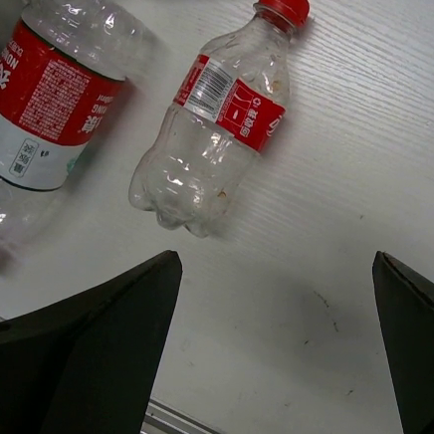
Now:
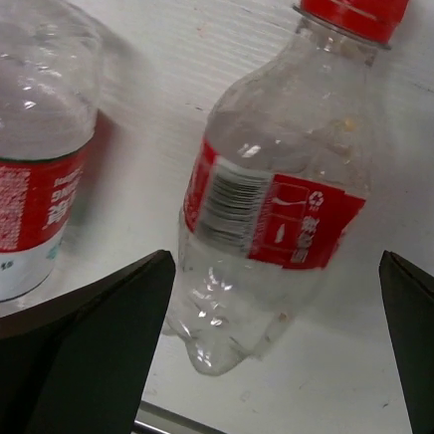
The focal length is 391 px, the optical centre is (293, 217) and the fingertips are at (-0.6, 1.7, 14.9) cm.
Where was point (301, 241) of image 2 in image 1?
[246, 122]
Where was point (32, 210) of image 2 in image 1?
[78, 111]
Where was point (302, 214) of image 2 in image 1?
[248, 107]
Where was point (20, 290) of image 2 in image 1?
[41, 184]
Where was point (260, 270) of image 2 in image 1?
[221, 135]
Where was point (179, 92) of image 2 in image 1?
[180, 67]
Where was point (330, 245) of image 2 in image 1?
[262, 134]
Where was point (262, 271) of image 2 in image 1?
[222, 137]
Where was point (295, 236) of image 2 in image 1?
[243, 118]
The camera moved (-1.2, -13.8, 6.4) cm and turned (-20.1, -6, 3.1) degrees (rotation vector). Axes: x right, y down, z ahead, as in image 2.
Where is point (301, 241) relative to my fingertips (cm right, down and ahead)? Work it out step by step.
In image 1: (246, 122)
Lens distortion: small
Without the rotation = (246, 122) rotated by (20.1, 6, -3.1) degrees = (273, -40)
Parallax in y = -40 − 241 = -281 px
Pixels from centre = -40 − 217 = -257 px
Depth = (focal length × move down − pixels from centre × move ahead) ÷ parallax = (391 × (-13.8) − (-257) × 6.4) ÷ (-281) = (-5395.8 − (-1644.8)) ÷ (-281) = -3751 ÷ (-281) = 13.3 cm
Right of the camera = (x − centre x) × depth ÷ focal length = (301 − 293) × 13.3 ÷ 391 = 0.3 cm
Down from the camera = (y − centre y) × depth ÷ focal length = (241 − 217) × 13.3 ÷ 391 = 0.8 cm
From the fingertips = (right, down, depth) − fingertips = (0.3, 0.8, 13.3) − (-0.6, 1.7, 14.9) = (0.9, -0.9, -1.6) cm
Would closing now pinch that exact spot? maybe
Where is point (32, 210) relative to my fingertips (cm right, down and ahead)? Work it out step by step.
In image 1: (78, 111)
Lens distortion: small
Without the rotation = (78, 111) rotated by (20.1, 6, -3.1) degrees = (88, -34)
Parallax in y = -34 − 210 = -244 px
Pixels from centre = -34 − 217 = -251 px
Depth = (focal length × move down − pixels from centre × move ahead) ÷ parallax = (391 × (-13.8) − (-251) × 6.4) ÷ (-244) = (-5395.8 − (-1606.4)) ÷ (-244) = -3789.4 ÷ (-244) = 15.5 cm
Right of the camera ≈ -10.5 cm
Down from the camera ≈ -0.3 cm
From the fingertips = (right, down, depth) − fingertips = (-10.5, -0.3, 15.5) − (-0.6, 1.7, 14.9) = (-9.9, -2.0, 0.6) cm
Would closing now pinch that exact spot? no
